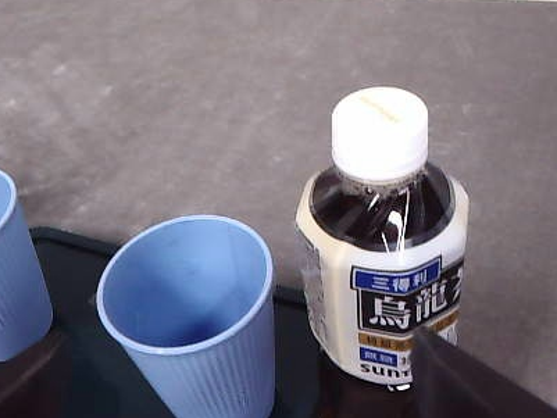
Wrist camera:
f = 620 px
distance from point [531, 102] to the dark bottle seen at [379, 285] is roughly 37.6 centimetres
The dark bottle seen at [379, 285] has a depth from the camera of 21.4 centimetres.
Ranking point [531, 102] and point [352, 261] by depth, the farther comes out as point [531, 102].
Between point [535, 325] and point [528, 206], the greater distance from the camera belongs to point [528, 206].
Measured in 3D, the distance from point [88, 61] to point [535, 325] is 50.7 centimetres.
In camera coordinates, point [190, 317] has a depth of 35.3 centimetres.
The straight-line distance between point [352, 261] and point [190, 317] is 16.6 centimetres.
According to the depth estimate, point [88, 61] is 66.2 centimetres from the camera.
